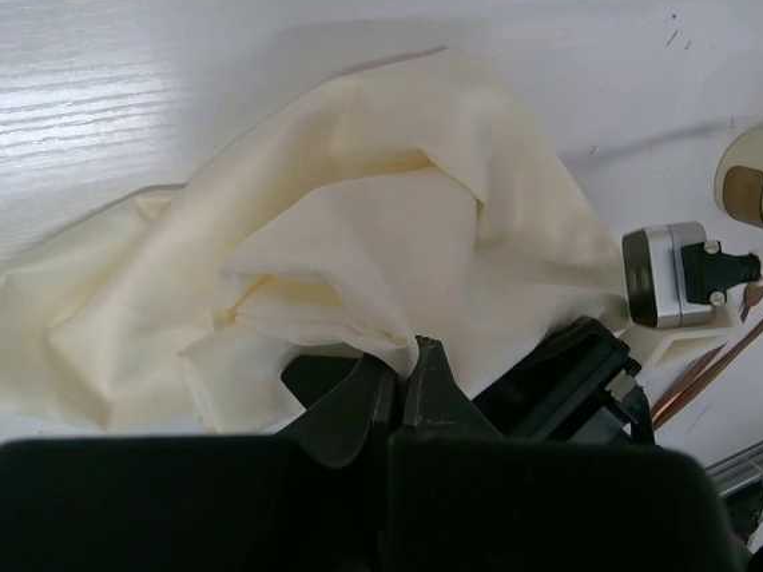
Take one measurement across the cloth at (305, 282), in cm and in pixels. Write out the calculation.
Real span ≈ 26.3 cm
Endpoints: (26, 412), (561, 164)
Span in the image = √((561 − 26)² + (412 − 164)²) = 590 px
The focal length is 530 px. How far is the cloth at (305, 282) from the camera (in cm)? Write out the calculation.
Distance = focal length × real span ÷ span in the image = 530 × 26.3 ÷ 590 = 23.6 cm
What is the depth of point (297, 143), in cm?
23.3
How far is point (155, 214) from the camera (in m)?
0.23
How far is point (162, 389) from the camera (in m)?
0.25
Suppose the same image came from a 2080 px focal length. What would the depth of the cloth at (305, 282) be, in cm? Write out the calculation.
Distance = focal length × real span ÷ span in the image = 2080 × 26.3 ÷ 590 = 92.7 cm
